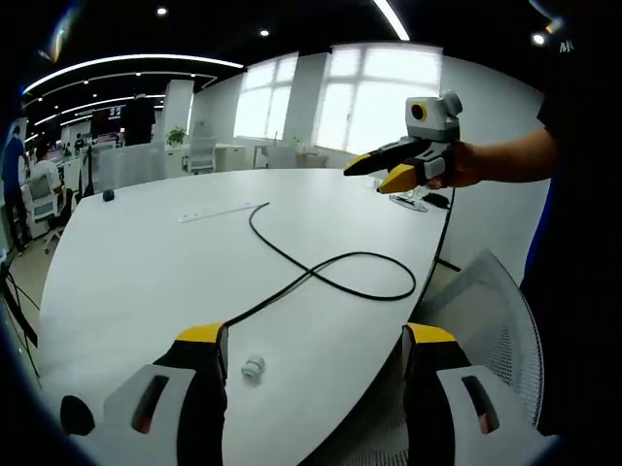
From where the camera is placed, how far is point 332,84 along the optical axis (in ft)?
8.171

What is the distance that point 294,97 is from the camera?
2.936 m

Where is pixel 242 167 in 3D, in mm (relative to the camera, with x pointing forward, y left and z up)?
(3647, 1387, 1314)

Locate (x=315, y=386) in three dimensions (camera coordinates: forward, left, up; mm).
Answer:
(197, -1, -182)

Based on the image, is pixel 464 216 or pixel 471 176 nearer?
pixel 471 176

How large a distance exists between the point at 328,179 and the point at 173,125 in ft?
20.612

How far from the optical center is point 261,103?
11.560 feet

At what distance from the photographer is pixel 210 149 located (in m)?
2.995

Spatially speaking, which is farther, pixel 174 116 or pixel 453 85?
pixel 174 116

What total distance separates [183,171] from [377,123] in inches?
119.68

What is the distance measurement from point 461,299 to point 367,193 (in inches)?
39.80

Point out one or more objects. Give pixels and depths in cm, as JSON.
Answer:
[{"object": "gland", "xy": [254, 367], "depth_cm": 20.4}]

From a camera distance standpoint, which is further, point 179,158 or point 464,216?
point 179,158

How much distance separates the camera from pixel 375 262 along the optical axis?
19.17 inches

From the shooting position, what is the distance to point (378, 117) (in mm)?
2250

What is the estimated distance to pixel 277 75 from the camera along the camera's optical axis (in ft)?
10.130

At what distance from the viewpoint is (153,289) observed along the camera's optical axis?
0.868ft

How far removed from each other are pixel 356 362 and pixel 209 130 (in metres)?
6.482
